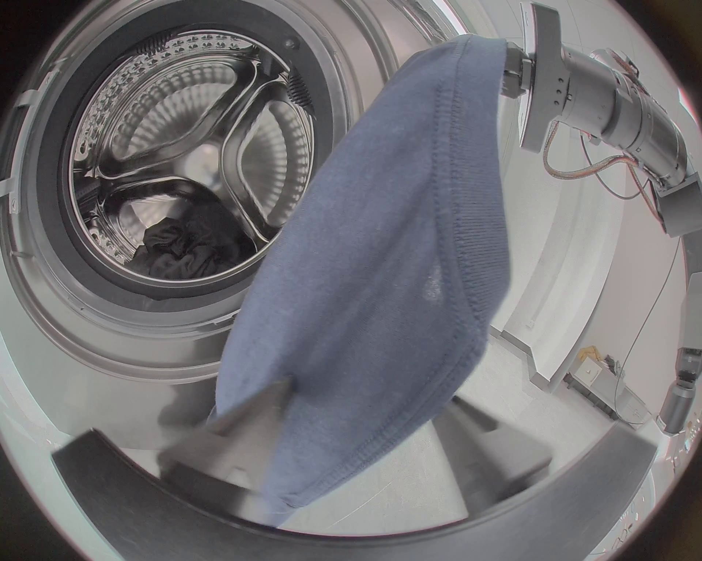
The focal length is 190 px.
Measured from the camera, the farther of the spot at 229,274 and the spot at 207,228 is the spot at 207,228.
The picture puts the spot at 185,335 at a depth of 147 mm.
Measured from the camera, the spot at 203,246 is 283 mm away.
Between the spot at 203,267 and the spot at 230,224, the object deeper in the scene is the spot at 230,224.
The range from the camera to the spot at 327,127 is 152 mm.
